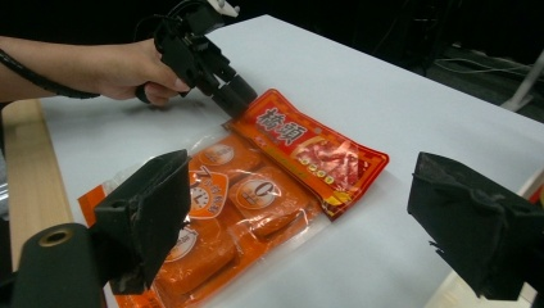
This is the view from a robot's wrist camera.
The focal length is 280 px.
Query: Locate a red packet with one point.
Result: <311, 150>
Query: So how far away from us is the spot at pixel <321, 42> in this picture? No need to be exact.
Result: It's about 55 cm away.
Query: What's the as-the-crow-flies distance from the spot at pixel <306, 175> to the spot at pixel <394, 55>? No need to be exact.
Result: approx 154 cm
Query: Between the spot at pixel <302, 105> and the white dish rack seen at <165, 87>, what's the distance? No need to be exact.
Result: This photo doesn't show any white dish rack.
